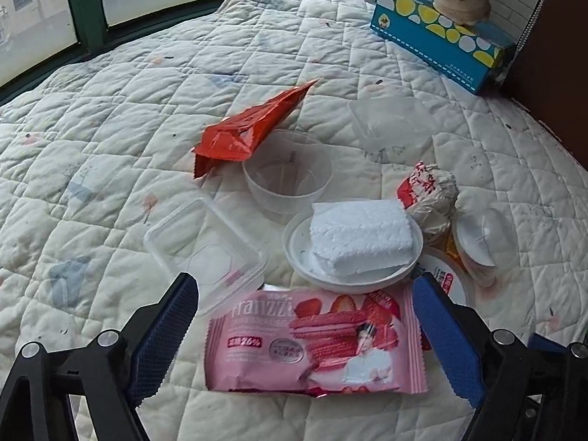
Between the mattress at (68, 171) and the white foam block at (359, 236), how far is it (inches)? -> 11.0 in
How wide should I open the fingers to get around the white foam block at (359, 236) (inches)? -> 2.4 in
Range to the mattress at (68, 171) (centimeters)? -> 23.9 cm
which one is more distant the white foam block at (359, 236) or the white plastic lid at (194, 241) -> The white plastic lid
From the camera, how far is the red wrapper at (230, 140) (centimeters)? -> 21.8 cm
